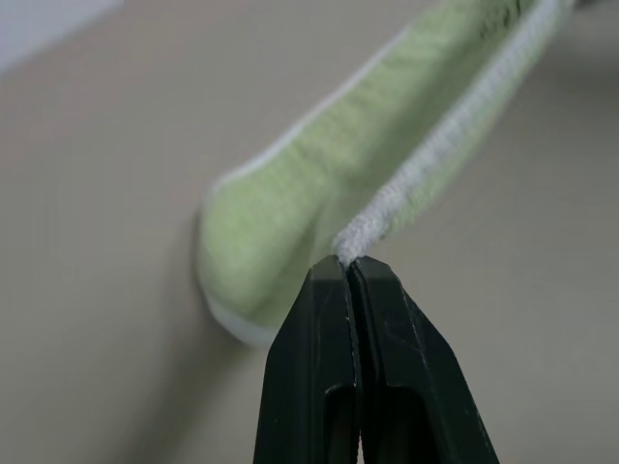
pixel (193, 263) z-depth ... 26.2 centimeters.
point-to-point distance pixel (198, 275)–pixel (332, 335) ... 20.7 centimeters.
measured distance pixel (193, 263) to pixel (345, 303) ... 20.9 centimeters.
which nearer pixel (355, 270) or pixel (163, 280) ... Pixel (355, 270).
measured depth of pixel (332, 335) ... 6.5 centimeters.
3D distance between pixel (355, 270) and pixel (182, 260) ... 20.5 centimeters.
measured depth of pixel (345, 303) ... 7.2 centimeters.
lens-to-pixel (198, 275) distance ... 25.6 centimeters.
